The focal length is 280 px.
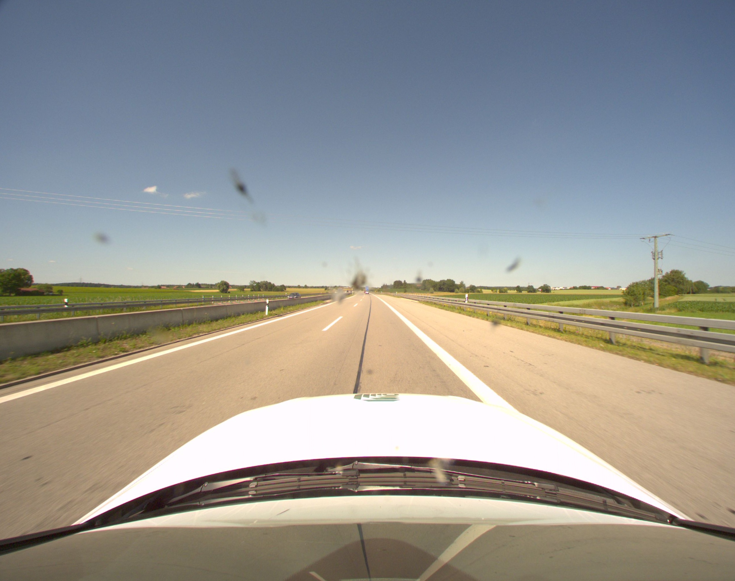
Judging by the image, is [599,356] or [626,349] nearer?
[599,356]

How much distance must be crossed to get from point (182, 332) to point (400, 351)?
8485mm

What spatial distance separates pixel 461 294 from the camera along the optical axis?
1851cm

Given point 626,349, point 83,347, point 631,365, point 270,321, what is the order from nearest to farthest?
point 631,365
point 626,349
point 83,347
point 270,321

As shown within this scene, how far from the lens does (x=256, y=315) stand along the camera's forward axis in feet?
55.9

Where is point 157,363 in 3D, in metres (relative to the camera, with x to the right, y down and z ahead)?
(-4.82, 1.65, 6.17)

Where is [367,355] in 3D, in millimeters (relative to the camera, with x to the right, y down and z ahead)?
(-130, 1565, 6524)

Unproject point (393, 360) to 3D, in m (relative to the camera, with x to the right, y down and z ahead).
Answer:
(0.46, 1.54, 6.03)

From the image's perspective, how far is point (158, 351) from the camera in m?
7.61

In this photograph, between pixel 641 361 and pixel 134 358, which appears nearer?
pixel 641 361

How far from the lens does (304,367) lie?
5.67m

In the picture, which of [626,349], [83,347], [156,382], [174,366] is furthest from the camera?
[83,347]

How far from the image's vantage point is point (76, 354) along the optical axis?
6.72 meters

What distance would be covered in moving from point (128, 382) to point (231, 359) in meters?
1.85

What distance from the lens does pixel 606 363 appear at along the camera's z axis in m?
5.48

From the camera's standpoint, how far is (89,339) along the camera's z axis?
7.63 m

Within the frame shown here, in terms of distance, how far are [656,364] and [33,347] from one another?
13.5 meters

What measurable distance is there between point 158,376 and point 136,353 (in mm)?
3453

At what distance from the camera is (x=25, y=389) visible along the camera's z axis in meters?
4.63

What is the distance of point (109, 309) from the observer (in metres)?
26.4

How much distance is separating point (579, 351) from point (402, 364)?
14.6 ft

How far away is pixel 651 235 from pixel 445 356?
61994 mm

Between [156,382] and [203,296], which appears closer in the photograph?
[156,382]
